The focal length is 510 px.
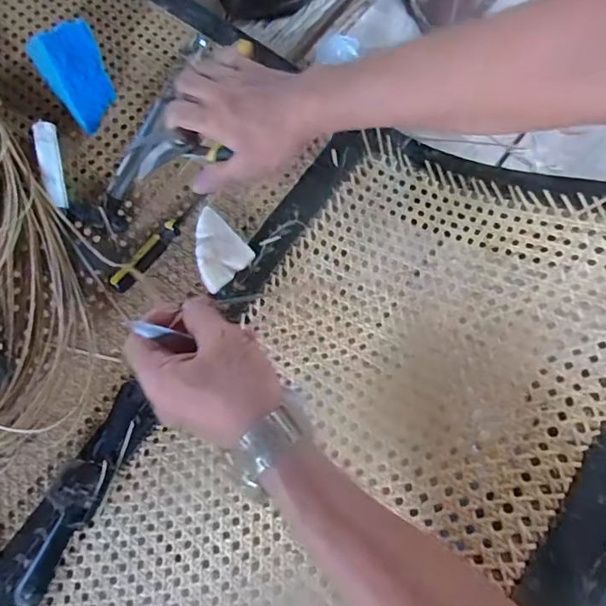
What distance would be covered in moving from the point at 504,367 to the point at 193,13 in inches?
19.82

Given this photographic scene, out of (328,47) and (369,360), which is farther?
(328,47)

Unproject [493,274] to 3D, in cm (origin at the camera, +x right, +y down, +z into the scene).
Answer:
(16.2, -2.5, 44.3)

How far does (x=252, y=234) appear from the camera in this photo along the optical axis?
519 mm

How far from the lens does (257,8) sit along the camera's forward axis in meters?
1.333

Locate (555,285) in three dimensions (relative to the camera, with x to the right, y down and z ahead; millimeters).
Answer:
(201, -14, 416)

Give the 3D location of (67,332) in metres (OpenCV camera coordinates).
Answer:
(-0.230, 0.028, 0.486)

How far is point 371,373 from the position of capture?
435 millimetres

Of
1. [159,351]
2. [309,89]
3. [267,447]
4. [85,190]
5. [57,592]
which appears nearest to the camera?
[267,447]

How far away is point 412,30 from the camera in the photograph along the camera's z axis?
1.460m

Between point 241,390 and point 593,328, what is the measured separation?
268 mm

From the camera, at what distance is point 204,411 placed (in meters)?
0.322

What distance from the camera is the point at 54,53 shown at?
0.493m

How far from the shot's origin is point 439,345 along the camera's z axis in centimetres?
42.6

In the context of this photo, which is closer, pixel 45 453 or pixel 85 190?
pixel 45 453

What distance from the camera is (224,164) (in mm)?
466

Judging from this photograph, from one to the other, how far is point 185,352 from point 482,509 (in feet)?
0.757

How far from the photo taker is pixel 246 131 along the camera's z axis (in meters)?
0.428

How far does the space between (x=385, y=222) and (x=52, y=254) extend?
13.13 inches

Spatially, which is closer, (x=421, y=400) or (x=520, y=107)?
(x=520, y=107)

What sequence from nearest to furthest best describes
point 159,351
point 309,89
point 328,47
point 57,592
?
point 159,351
point 309,89
point 57,592
point 328,47

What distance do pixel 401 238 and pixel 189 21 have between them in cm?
35.2

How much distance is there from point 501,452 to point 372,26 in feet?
4.600
